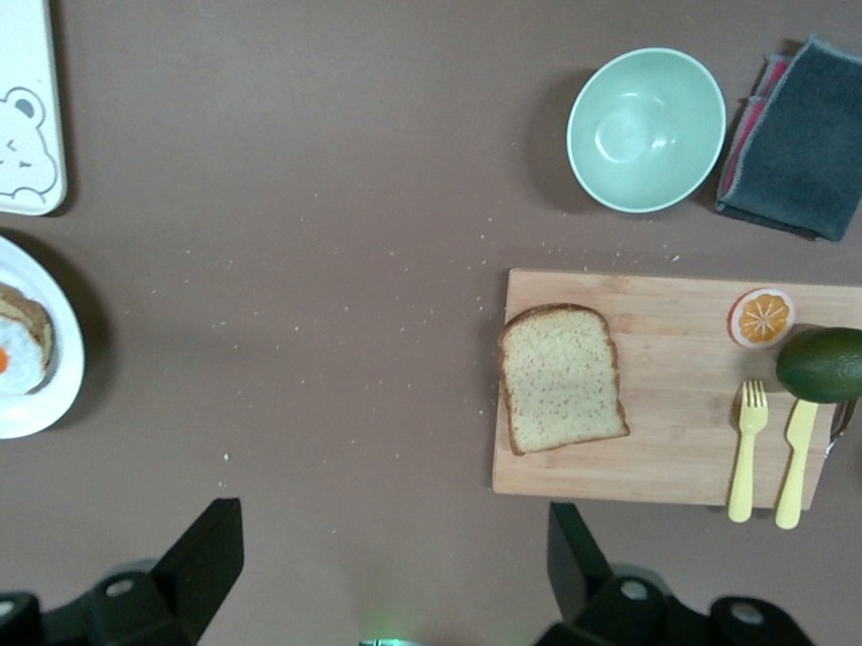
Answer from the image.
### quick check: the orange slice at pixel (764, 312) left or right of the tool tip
My answer: right.

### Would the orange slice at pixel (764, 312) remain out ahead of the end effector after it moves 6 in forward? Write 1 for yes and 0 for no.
1

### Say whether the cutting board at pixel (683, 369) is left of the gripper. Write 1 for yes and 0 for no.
0

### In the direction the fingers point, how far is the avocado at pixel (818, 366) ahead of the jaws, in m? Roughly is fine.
Roughly 0.27 m.

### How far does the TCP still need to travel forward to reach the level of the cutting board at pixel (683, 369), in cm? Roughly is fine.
Around 33 cm to go.

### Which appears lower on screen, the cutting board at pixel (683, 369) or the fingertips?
In the 2D image, the fingertips appear lower than the cutting board at pixel (683, 369).

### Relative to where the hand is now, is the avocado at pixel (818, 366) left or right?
Easy: right.

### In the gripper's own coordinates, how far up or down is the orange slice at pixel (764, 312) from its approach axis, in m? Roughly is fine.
Go 0.04 m up.

